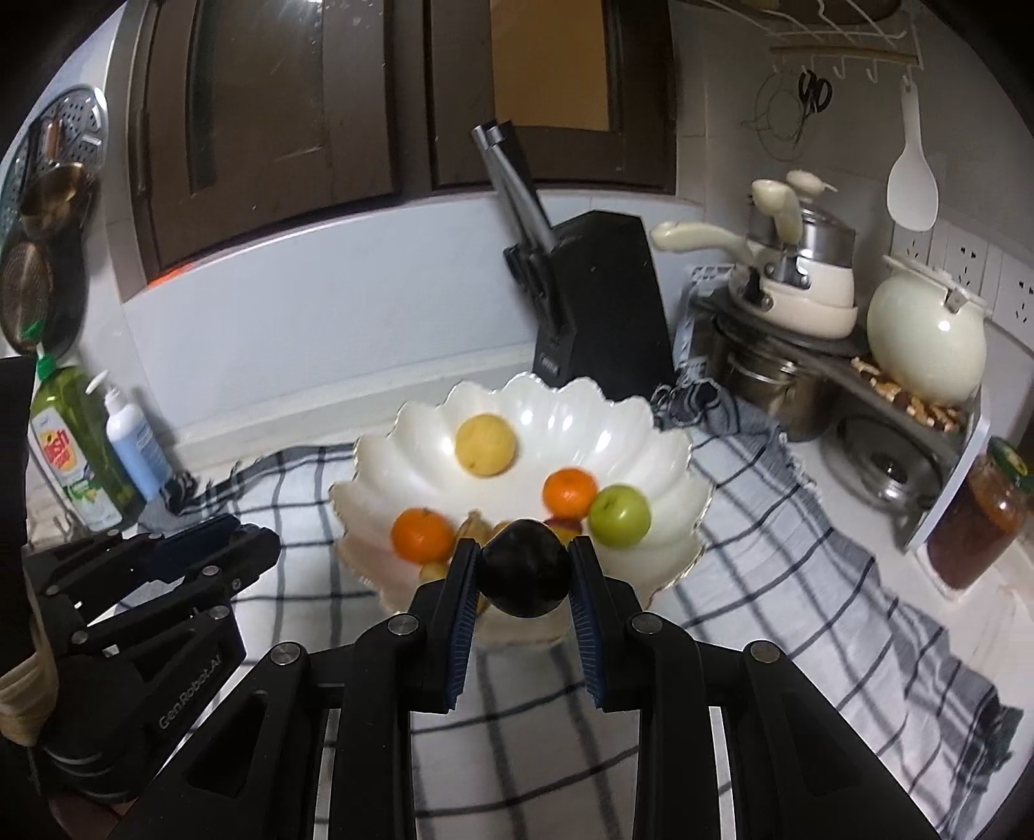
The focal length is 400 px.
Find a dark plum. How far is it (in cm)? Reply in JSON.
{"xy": [525, 567], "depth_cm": 10.7}
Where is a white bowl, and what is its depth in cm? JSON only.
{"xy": [647, 420], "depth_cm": 35.3}
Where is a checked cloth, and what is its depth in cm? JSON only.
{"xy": [776, 550], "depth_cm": 28.9}
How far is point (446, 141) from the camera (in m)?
0.37
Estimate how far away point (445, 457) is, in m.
0.38
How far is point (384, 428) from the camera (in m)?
0.47
